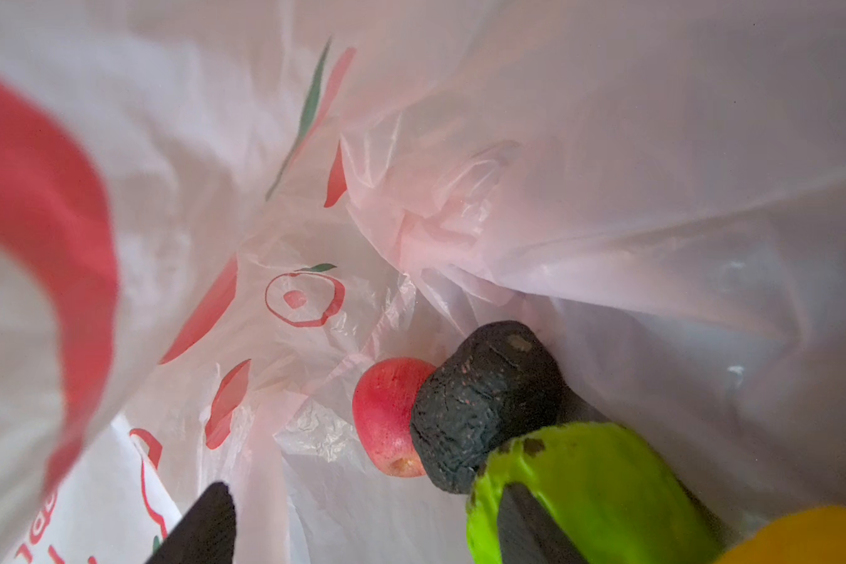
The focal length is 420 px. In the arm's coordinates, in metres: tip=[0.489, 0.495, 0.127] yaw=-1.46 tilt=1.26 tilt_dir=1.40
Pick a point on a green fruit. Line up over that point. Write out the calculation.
Green fruit: at (593, 472)
Going straight down, the gripper lands at: (690, 416)
Gap right in the image ~ -0.003 m
Gap up in the image ~ -0.011 m
Image right, in the arm's axes = (cos(yaw), sin(yaw)) = (cos(-1.46), sin(-1.46)) = (0.111, -0.994)
Image up, in the arm's axes = (-sin(yaw), cos(yaw)) = (0.994, 0.111)
Move = gap right * image right + gap up * image up = -0.003 * (0.111, -0.994) + (-0.011) * (0.994, 0.111) = (-0.011, 0.002) m
Goal = tip + move = (0.489, 0.495) + (-0.011, 0.002) = (0.478, 0.497) m
Length of the move = sqrt((-0.011)**2 + 0.002**2) = 0.011 m
Already lined up (within 0.02 m)? 0.011 < 0.02, so yes
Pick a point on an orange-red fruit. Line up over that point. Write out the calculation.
Orange-red fruit: at (383, 396)
Going straight down, the gripper lands at: (690, 416)
Gap right in the image ~ -0.098 m
Gap up in the image ~ -0.030 m, after correcting for the viewing angle (in raw pixels, the point is above the landing spot)
Image right, in the arm's axes = (cos(yaw), sin(yaw)) = (cos(-1.46), sin(-1.46)) = (0.111, -0.994)
Image up, in the arm's axes = (-sin(yaw), cos(yaw)) = (0.994, 0.111)
Move = gap right * image right + gap up * image up = -0.098 * (0.111, -0.994) + (-0.030) * (0.994, 0.111) = (-0.041, 0.094) m
Goal = tip + move = (0.489, 0.495) + (-0.041, 0.094) = (0.448, 0.589) m
Length of the move = sqrt((-0.041)**2 + 0.094**2) = 0.103 m
Already lined up (within 0.02 m)? 0.103 >= 0.02, so no
